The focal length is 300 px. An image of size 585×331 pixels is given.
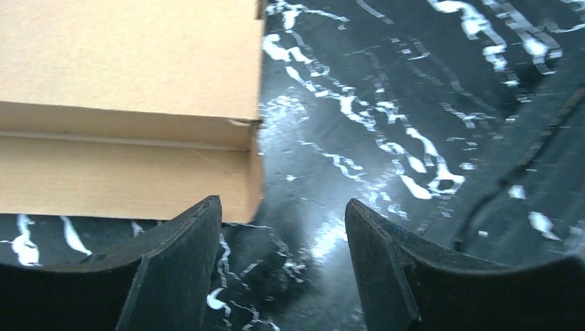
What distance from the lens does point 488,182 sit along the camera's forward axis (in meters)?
0.240

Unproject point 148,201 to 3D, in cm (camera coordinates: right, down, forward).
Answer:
(-9.3, 2.2, 20.0)

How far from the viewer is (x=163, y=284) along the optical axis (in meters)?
0.081

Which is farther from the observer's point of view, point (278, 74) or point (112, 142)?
point (278, 74)

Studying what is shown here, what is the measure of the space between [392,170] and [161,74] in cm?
17.2

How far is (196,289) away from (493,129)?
0.258 m

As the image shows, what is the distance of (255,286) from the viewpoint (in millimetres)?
203

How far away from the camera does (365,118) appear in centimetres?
23.3

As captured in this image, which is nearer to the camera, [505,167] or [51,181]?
[51,181]

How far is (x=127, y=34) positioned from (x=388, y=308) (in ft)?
0.580

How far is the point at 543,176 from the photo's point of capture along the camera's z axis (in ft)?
0.810

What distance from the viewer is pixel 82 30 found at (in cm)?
15.5

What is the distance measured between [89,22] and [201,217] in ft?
0.416

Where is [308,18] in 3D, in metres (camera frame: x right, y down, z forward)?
(0.017, -0.122, 0.243)

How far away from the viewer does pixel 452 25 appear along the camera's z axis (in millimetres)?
259

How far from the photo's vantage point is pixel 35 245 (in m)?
0.191

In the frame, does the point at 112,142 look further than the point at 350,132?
No

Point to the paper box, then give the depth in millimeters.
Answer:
[125,76], 154 millimeters
